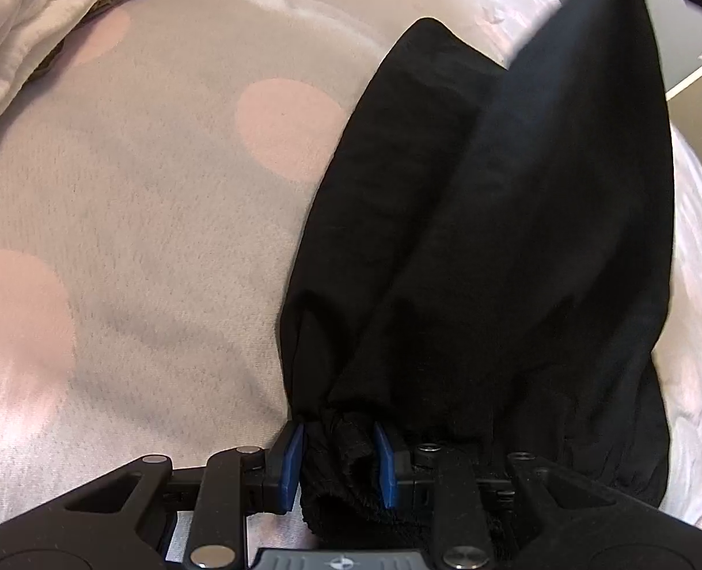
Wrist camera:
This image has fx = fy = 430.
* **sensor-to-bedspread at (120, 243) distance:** 0.148 metres
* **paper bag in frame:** false
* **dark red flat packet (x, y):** not in frame
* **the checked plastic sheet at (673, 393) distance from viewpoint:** no checked plastic sheet visible
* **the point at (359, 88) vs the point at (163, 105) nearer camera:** the point at (163, 105)
